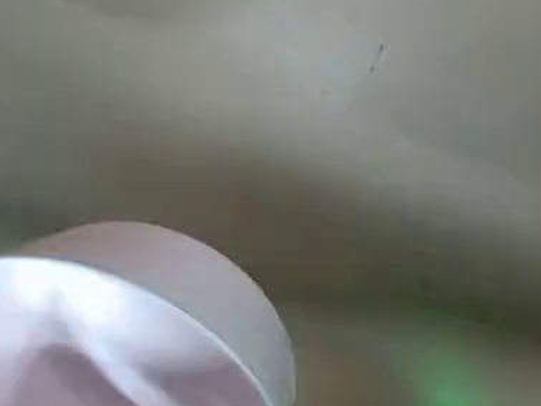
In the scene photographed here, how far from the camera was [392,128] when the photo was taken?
13.36 inches

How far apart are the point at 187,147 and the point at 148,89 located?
0.136 ft

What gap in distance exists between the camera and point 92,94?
31.4 centimetres

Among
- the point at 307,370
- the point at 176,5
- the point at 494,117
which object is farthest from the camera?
the point at 307,370

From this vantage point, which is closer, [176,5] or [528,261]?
[176,5]

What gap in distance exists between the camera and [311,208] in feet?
1.23

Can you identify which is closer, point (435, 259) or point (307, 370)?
point (435, 259)

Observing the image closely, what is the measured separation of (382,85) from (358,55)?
0.079 ft

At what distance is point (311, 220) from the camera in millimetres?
383

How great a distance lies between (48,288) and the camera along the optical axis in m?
0.17

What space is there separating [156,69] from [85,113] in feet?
0.16

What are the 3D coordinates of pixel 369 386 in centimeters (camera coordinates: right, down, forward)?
(9.6, 17.8, 52.4)

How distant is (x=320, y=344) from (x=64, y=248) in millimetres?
375

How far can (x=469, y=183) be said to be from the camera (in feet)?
1.21

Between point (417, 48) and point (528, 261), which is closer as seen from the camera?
point (417, 48)

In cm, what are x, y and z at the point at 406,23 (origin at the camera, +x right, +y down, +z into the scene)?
(7.3, -9.5, 29.8)

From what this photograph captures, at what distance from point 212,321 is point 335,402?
0.45 metres

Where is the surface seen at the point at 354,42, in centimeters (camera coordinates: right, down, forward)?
(4.6, -8.6, 30.3)

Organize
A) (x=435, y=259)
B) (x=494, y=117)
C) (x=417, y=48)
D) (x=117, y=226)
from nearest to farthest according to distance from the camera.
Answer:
1. (x=117, y=226)
2. (x=417, y=48)
3. (x=494, y=117)
4. (x=435, y=259)

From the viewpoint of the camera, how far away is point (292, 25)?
29.5cm

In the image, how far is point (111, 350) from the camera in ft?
0.62

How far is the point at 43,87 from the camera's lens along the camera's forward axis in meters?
0.31

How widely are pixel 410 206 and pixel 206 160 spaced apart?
0.14 m
